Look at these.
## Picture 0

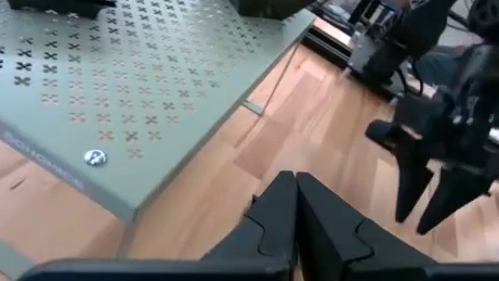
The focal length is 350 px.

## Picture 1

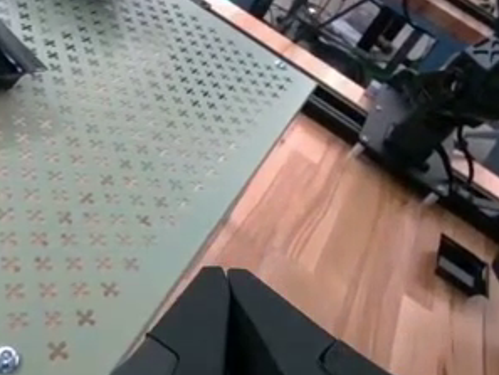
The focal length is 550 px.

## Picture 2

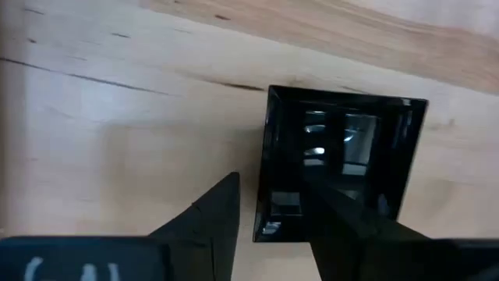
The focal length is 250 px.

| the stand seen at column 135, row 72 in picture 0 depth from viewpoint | 0.200 metres |
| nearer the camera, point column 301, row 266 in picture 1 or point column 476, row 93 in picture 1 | point column 301, row 266 in picture 1 |
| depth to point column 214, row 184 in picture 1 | 0.261 metres |
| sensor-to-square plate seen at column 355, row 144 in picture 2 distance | 0.105 metres |
